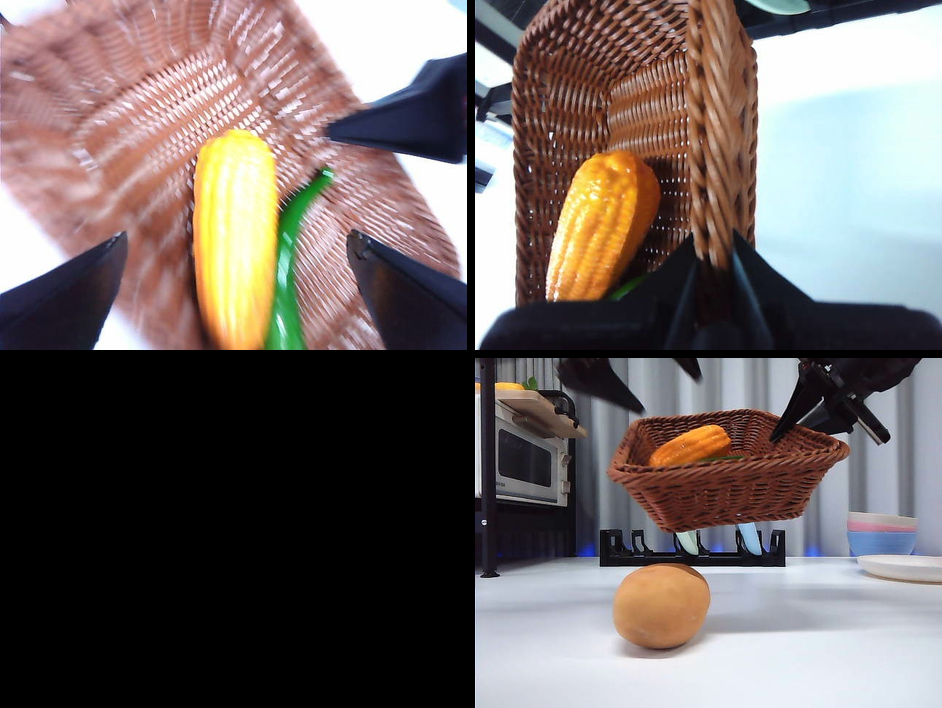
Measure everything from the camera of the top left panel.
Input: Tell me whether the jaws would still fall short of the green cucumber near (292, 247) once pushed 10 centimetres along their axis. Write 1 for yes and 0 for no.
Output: 0
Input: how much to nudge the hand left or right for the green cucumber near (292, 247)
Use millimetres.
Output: 37 millimetres right
